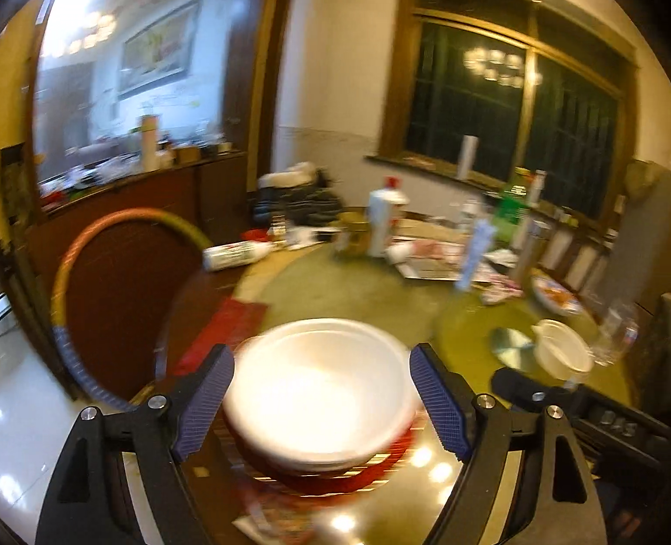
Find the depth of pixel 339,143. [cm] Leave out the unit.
173.9
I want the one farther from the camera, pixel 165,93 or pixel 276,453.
pixel 165,93
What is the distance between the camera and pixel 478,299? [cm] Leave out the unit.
54.5
